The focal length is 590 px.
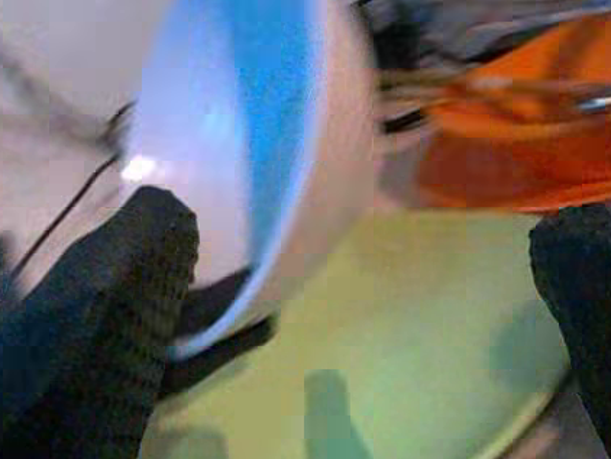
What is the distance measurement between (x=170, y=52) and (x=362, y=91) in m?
0.144

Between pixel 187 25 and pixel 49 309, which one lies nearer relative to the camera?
pixel 49 309

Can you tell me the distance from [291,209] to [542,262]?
70 millimetres

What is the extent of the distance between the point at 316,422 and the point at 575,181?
0.607 ft

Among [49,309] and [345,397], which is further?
[345,397]

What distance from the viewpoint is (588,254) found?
0.082 meters

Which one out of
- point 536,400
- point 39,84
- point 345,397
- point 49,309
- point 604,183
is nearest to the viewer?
point 49,309

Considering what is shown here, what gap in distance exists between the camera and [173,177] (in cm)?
28.0

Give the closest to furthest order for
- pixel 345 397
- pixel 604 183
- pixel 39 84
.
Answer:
pixel 345 397
pixel 604 183
pixel 39 84

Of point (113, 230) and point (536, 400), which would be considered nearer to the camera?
point (113, 230)

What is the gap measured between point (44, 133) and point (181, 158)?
48.1 centimetres

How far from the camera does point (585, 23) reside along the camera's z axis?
1.264 feet

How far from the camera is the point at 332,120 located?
0.151 meters

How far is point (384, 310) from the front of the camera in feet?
0.935

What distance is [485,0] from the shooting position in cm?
56.8

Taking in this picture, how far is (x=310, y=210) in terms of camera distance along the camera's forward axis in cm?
15.5

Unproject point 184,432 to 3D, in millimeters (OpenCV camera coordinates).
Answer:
(-53, 89, 266)

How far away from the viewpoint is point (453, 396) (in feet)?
0.728

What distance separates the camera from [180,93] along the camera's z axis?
0.279 meters

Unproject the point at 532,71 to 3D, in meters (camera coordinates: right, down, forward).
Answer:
(0.160, -0.111, 0.394)

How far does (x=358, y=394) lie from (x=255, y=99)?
0.137 meters

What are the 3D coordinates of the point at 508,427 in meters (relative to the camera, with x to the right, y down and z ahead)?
(0.068, 0.066, 0.197)
